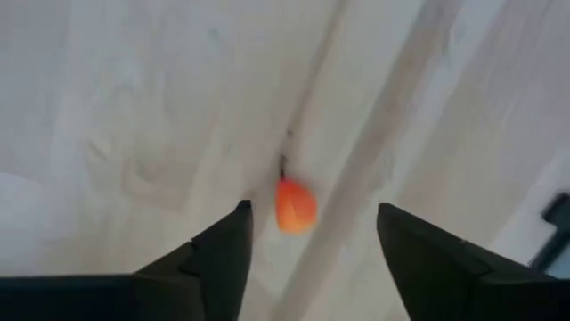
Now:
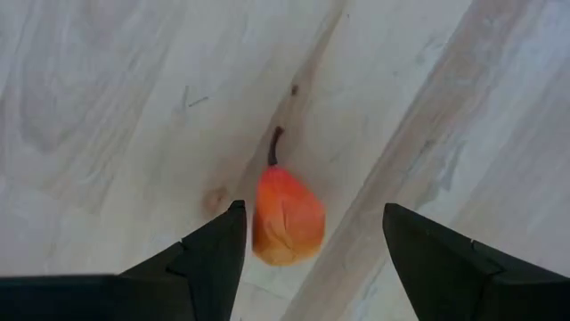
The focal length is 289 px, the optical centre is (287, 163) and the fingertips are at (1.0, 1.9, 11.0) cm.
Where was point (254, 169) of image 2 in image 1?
[270, 179]
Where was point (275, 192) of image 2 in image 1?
[287, 193]
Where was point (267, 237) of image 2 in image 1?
[285, 219]
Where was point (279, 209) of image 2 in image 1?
[290, 203]
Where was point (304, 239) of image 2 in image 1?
[305, 217]
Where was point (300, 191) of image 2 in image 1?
[299, 191]
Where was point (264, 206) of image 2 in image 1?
[282, 202]
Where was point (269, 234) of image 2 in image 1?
[286, 217]
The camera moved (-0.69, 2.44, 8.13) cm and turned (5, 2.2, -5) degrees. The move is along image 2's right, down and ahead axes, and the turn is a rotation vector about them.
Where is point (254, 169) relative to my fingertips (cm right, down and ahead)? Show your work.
Same point in image 1: (270, 179)
Lens distortion: small
Corrected for the turn = (270, 179) rotated by (-5, -2.2, 5) degrees = (256, 202)
Parallax in y = 202 - 169 = 33 px
Pixels from centre = 202 - 163 = 39 px
Depth = (focal length * move down - pixels from centre * move ahead) / parallax = (289 * 2.44 - 39 * 8.13) / 33 = (705.16 - 317.07) / 33 = 388.09 / 33 = 11.8 cm
Right of the camera = (x - centre x) * depth / focal length = (254 - 287) * 11.8 / 289 = -1.3 cm
Down from the camera = (y - centre y) * depth / focal length = (169 - 163) * 11.8 / 289 = 0.2 cm
Offset = (right, down, depth) - fingertips = (-1.3, 0.2, 11.8) - (1.0, 1.9, 11.0) = (-2.3, -1.7, 0.8) cm
If I closed now, would that point be between the fingertips? maybe
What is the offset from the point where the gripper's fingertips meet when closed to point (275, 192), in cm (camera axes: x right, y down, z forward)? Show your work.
Same point in image 1: (287, 193)
Lens distortion: small
Corrected for the turn = (287, 193) rotated by (-5, -2.2, 5) degrees = (272, 218)
Parallax in y = 218 - 192 = 26 px
Pixels from centre = 218 - 163 = 55 px
Depth = (focal length * move down - pixels from centre * move ahead) / parallax = (289 * 2.44 - 55 * 8.13) / 26 = (705.16 - 447.15) / 26 = 258.01 / 26 = 9.9 cm
Right of the camera = (x - centre x) * depth / focal length = (275 - 287) * 9.9 / 289 = -0.4 cm
Down from the camera = (y - centre y) * depth / focal length = (192 - 163) * 9.9 / 289 = 1.0 cm
Offset = (right, down, depth) - fingertips = (-0.4, 1.0, 9.9) - (1.0, 1.9, 11.0) = (-1.4, -0.9, -1.1) cm
If I closed now, would that point be between the fingertips? maybe
